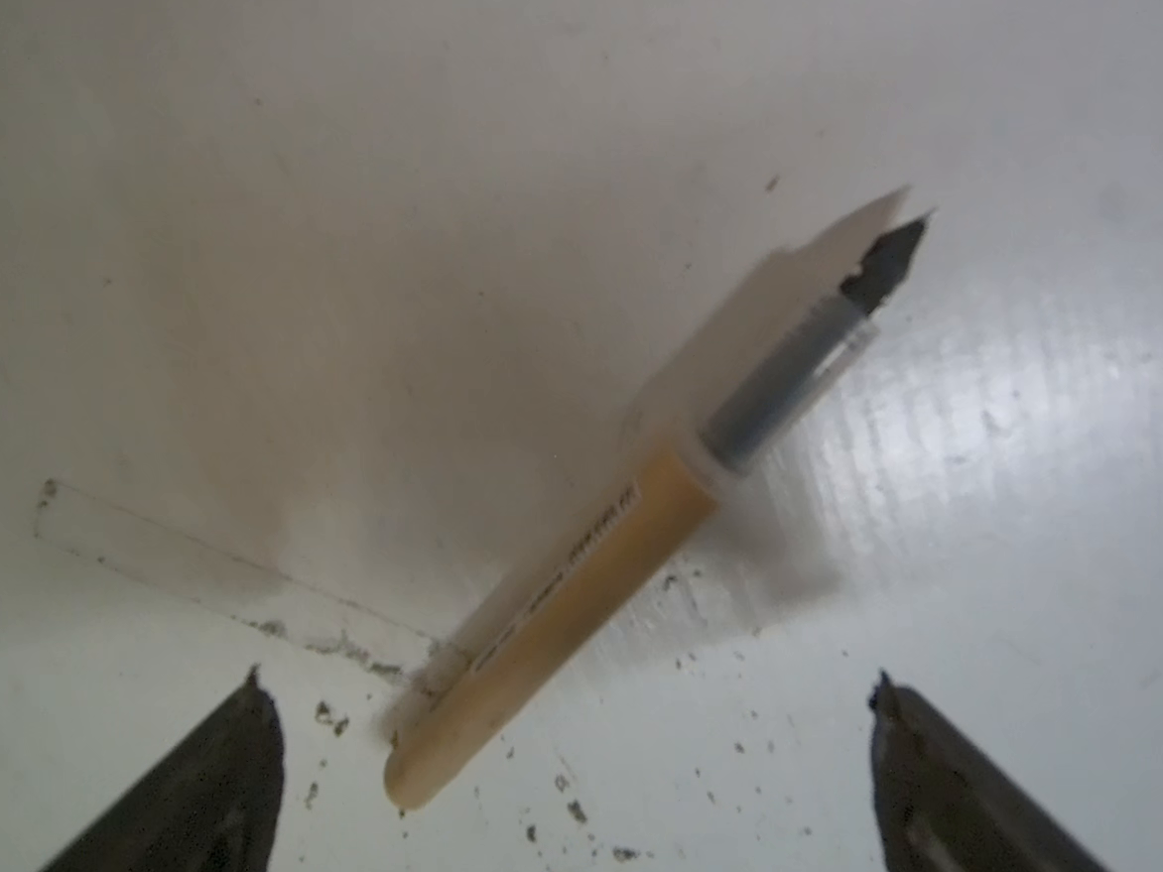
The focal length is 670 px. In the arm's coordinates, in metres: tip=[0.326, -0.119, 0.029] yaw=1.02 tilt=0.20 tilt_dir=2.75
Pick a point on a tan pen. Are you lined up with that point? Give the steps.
Tan pen: at (585, 568)
Spot straight below the gripper: (575, 661)
Gap right in the picture ≈ 0.001 m
Gap up in the picture ≈ 0.016 m
Picture right, in the arm's axes = (cos(yaw), sin(yaw)) = (cos(1.02), sin(1.02)) = (0.523, 0.852)
Picture up, in the arm's axes = (-sin(yaw), cos(yaw)) = (-0.852, 0.523)
Move = gap right * picture right + gap up * picture up = 0.001 * (0.523, 0.852) + 0.016 * (-0.852, 0.523) = (-0.013, 0.009) m
Target = tip + move = (0.326, -0.119) + (-0.013, 0.009) = (0.313, -0.110) m
Distance to move = sqrt((-0.013)^2 + 0.009^2) = 0.016 m
Lined up (within 0.02 m)? 0.016 < 0.02, so yes
